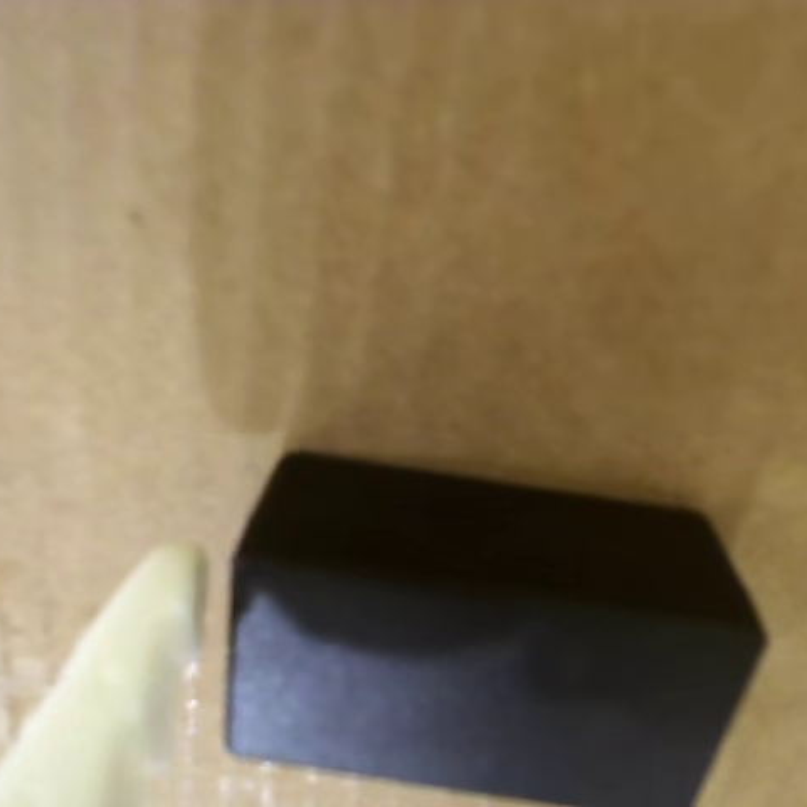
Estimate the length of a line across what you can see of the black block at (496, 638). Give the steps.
True span ≈ 3.5 cm
Edges: (233, 599), (750, 677)
Span in pixels = sqrt((750 - 233)^2 + (677 - 599)^2) = 523 px
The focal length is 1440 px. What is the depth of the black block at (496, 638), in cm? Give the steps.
Depth = focal length * true span / span in pixels = 1440 * 3.5 / 523 = 9.6 cm
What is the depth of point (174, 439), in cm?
11.0
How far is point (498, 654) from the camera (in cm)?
9.8
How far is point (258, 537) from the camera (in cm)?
9.8
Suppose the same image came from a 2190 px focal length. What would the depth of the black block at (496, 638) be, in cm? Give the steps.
Depth = focal length * true span / span in pixels = 2190 * 3.5 / 523 = 14.7 cm
